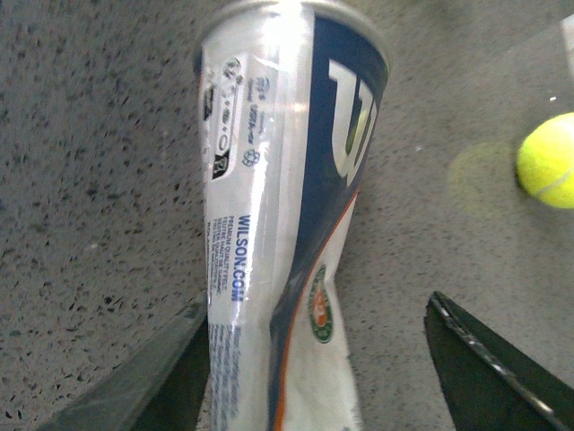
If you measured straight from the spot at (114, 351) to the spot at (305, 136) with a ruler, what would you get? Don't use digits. One hundred fourteen millimetres
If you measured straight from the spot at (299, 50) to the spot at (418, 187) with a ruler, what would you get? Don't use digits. One hundred sixty-nine millimetres
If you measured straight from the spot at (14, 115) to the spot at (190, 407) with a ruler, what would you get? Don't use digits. One hundred twenty-five millimetres
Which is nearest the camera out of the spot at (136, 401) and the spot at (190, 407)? The spot at (136, 401)
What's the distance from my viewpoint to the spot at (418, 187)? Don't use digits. Two hundred thirty-one millimetres
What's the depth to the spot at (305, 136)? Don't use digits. Eighty-five millimetres
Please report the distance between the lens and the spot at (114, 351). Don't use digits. One hundred thirty-eight millimetres
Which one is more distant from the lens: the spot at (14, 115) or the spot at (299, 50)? The spot at (14, 115)
